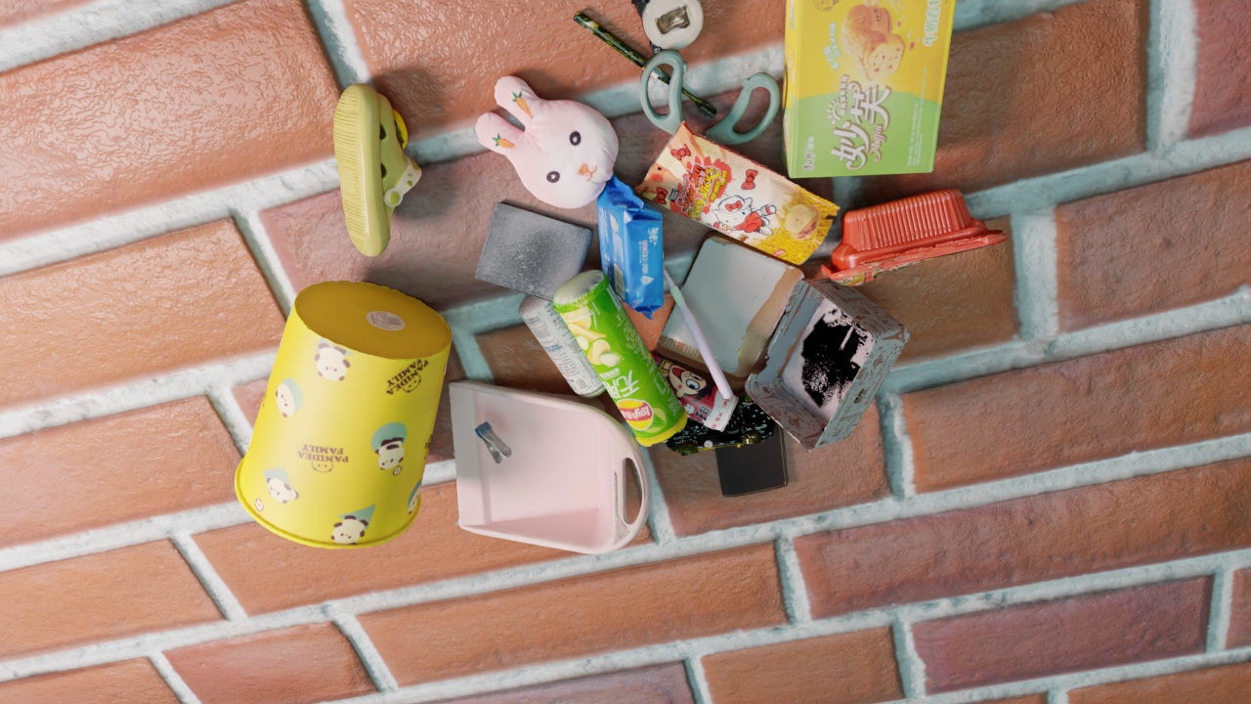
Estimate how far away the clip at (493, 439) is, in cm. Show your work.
Edges: (480, 423), (504, 458)
Physical size across the line of sight ≈ 5.5 cm
Size in the image = √((504 - 480)² + (458 - 423)²) = 42 px
Focal length ≈ 900 px
Distance = focal length · physical size / size in the image = 900 · 5.5 / 42 = 117.9 cm
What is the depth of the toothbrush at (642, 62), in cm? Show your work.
Edges: (576, 13), (716, 115)
Physical size across the line of sight ≈ 18.6 cm
Size in the image = √((716 - 576)² + (115 - 13)²) = 173 px
Distance = focal length · physical size / size in the image = 900 · 18.6 / 173 = 96.8 cm
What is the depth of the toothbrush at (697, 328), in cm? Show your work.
Edges: (664, 270), (730, 399)
Physical size across the line of sight ≈ 17.5 cm
Size in the image = √((730 - 664)² + (399 - 270)²) = 145 px
Distance = focal length · physical size / size in the image = 900 · 17.5 / 145 = 108.6 cm
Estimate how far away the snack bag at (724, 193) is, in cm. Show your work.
Edges: (657, 157), (821, 245)
Physical size across the line of sight ≈ 20.9 cm
Size in the image = √((821 - 657)² + (245 - 157)²) = 186 px
Distance = focal length · physical size / size in the image = 900 · 20.9 / 186 = 101.1 cm
